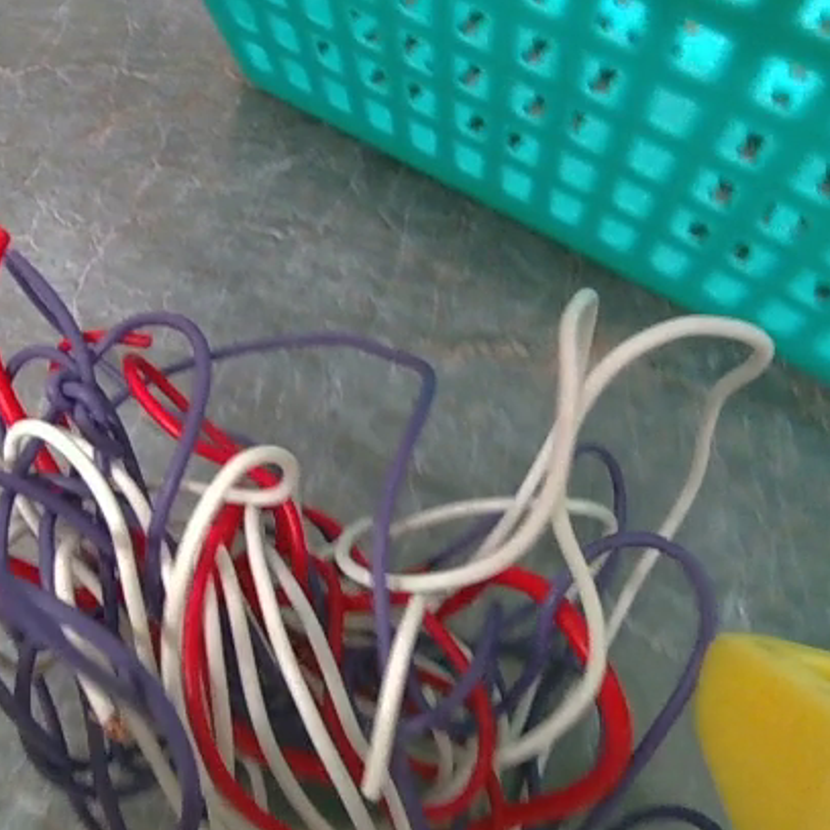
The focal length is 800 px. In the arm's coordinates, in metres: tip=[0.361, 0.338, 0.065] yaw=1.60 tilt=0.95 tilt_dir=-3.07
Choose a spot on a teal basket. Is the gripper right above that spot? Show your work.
Teal basket: pixel (688, 82)
Going straight down, the gripper lands at: (307, 681)
Offset right in the picture ≈ 0.052 m
Offset up in the picture ≈ 0.068 m
Picture right, in the arm's axes = (cos(yaw), sin(yaw)) = (cos(1.60), sin(1.60)) = (-0.029, 1.000)
Picture up, in the arm's axes = (-sin(yaw), cos(yaw)) = (-1.000, -0.029)
Move = offset right × picture right + offset up × picture up = 0.052 × (-0.029, 1.000) + 0.068 × (-1.000, -0.029) = (-0.070, 0.050) m
New position = tip + move = (0.361, 0.338) + (-0.070, 0.050) = (0.291, 0.388) m
Length of the move = √((-0.070)² + 0.050²) = 0.086 m
Lined up (within 0.02 m)? 0.086 ≥ 0.02, so no
